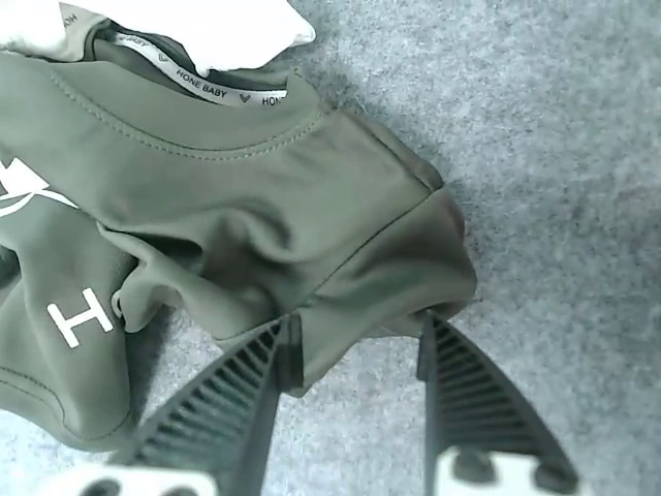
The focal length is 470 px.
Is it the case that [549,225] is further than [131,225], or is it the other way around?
[549,225]

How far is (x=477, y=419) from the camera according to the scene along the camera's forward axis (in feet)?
0.288

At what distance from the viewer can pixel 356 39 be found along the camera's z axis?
0.701ft

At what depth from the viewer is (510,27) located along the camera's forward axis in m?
0.201

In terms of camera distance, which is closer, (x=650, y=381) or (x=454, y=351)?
(x=454, y=351)

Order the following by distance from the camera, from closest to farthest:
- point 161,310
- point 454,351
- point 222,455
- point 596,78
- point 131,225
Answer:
point 222,455 → point 454,351 → point 131,225 → point 596,78 → point 161,310

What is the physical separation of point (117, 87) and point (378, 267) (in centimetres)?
11.9

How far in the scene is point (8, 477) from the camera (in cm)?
23.8

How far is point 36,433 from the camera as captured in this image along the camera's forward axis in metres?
0.236

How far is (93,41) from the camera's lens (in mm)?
212

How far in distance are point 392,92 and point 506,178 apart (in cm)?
6.2

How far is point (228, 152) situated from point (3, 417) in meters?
0.188

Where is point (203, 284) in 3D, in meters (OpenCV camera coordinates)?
(-0.046, 0.013, 0.170)

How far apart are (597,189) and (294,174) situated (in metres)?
0.123

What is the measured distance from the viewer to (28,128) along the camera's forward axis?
0.169 m

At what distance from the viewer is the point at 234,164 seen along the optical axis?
188 mm

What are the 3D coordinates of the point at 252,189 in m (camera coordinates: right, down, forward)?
(-0.031, -0.024, 0.189)

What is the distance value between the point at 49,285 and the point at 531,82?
20.9 cm

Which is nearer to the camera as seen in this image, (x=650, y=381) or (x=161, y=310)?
(x=650, y=381)

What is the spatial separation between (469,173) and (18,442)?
0.259 metres

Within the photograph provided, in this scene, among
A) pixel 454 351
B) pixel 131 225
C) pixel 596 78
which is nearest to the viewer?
pixel 454 351

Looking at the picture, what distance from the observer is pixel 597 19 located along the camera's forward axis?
0.194 metres

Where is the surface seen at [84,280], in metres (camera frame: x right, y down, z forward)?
(-0.093, 0.012, 0.178)
